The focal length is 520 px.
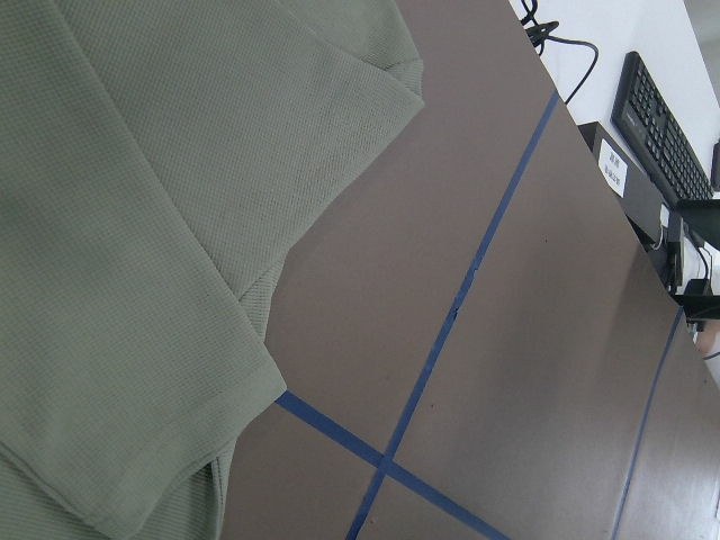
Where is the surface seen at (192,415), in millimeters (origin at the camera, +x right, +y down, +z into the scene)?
(-89, 76, 278)

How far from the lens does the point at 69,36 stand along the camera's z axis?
0.786 ft

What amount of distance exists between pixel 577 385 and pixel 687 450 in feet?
1.21

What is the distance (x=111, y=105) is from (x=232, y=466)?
202 mm

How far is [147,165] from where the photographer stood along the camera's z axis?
262 mm

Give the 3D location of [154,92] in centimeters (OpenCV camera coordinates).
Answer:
(-10.5, -9.2, 26.6)

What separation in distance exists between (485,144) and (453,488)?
0.947 ft

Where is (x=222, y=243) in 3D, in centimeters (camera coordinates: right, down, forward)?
(-7.6, -1.6, 28.9)

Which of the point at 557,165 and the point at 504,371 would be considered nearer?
the point at 504,371

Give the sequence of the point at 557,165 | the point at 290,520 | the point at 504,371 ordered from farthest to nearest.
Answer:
the point at 557,165 > the point at 504,371 > the point at 290,520

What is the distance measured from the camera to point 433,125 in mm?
409

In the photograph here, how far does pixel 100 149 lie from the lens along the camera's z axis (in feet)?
0.81

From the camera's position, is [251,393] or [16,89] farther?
[251,393]

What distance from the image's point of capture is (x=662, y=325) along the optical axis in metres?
0.71

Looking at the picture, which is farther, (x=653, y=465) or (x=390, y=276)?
(x=653, y=465)

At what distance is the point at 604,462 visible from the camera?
599 millimetres

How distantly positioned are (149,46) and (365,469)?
0.29 m

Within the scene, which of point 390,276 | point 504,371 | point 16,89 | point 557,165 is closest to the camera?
point 16,89

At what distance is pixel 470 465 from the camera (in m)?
0.44

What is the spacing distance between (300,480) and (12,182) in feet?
0.75

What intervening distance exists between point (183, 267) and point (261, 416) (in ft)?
0.33

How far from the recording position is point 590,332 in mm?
573

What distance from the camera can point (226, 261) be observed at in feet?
0.95
